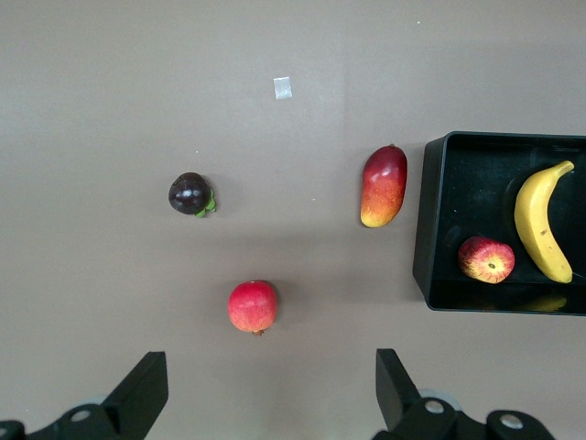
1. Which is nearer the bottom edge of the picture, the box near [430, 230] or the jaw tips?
The jaw tips
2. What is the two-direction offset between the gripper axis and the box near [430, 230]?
Right 19.3 cm / up 2.5 cm
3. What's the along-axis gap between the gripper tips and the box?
32.1 cm
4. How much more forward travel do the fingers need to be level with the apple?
34.4 cm
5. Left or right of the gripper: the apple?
Right
